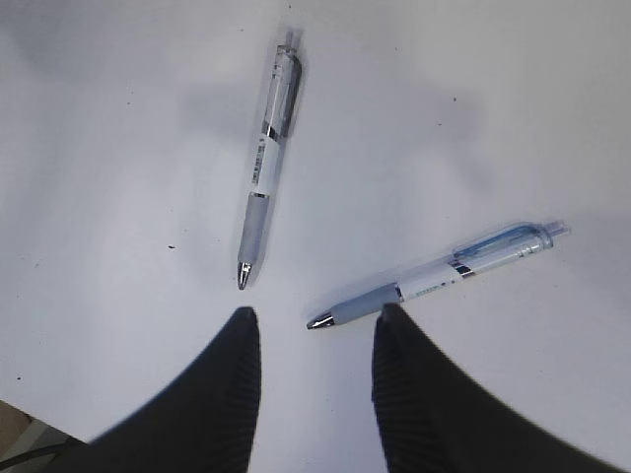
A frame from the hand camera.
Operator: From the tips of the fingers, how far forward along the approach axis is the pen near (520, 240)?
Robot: about 5.0 inches
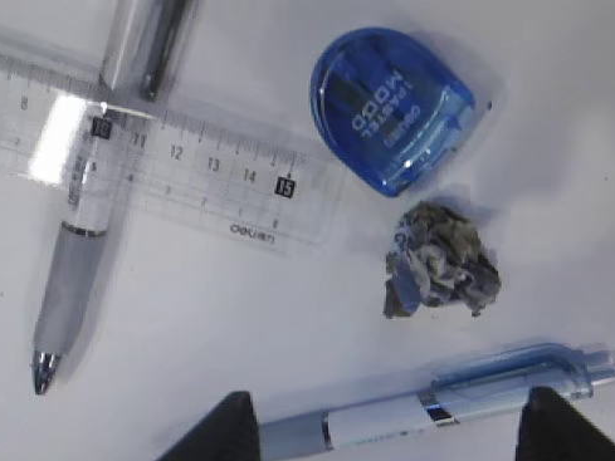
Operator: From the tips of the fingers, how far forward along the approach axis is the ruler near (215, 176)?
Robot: about 2.8 inches
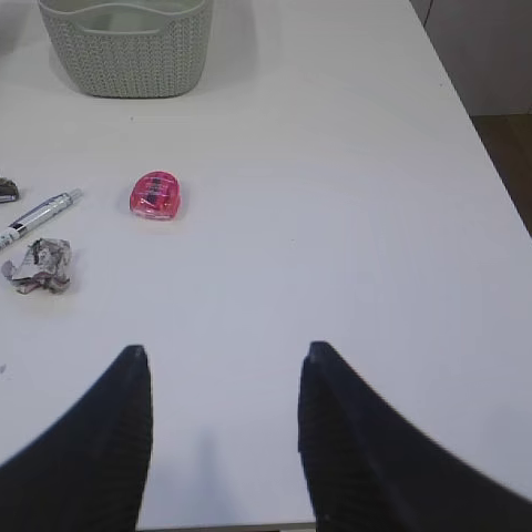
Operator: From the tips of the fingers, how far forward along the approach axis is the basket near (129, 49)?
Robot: about 15.9 inches
